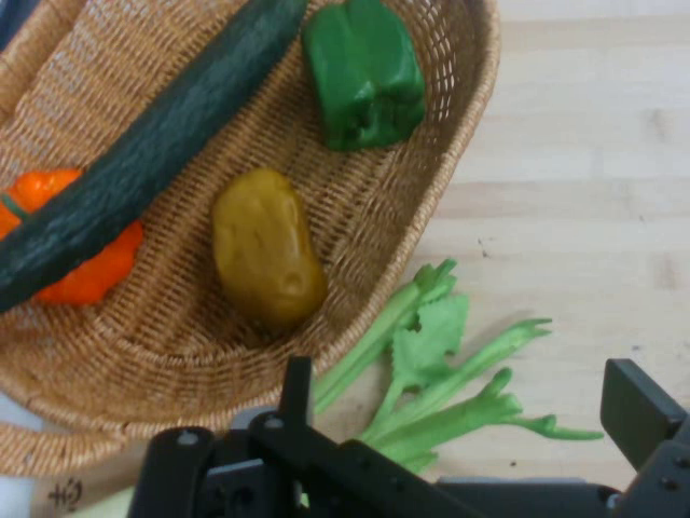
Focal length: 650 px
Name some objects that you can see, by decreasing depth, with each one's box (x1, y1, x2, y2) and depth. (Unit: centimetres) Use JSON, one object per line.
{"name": "wicker basket", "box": [0, 0, 500, 476], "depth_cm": 38.2}
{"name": "orange bell pepper", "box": [0, 169, 143, 305], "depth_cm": 35.9}
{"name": "green bell pepper", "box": [302, 0, 425, 151], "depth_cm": 35.8}
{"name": "brown potato", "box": [212, 168, 327, 331], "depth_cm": 34.1}
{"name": "dark green cucumber", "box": [0, 0, 307, 313], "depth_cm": 33.2}

